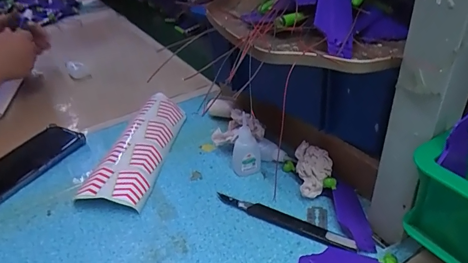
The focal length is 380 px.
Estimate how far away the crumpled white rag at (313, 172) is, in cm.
45.4
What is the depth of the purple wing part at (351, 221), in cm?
40.9
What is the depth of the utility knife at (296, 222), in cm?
41.7
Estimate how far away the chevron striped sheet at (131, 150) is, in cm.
53.1
